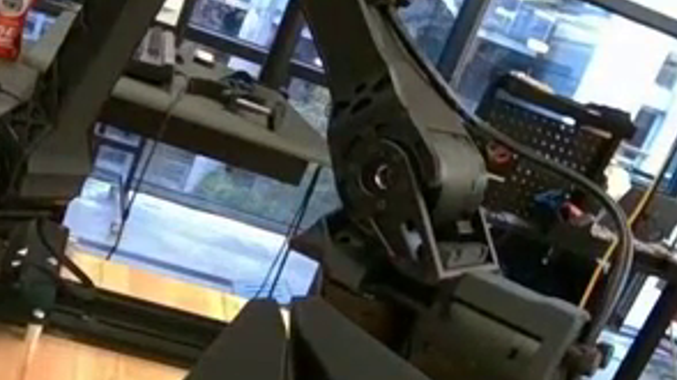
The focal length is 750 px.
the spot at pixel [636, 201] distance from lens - 274 centimetres
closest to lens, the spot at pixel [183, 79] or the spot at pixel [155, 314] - The spot at pixel [155, 314]
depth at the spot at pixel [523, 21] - 374 centimetres
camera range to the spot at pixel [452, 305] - 37 centimetres
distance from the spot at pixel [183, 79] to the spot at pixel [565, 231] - 172 centimetres
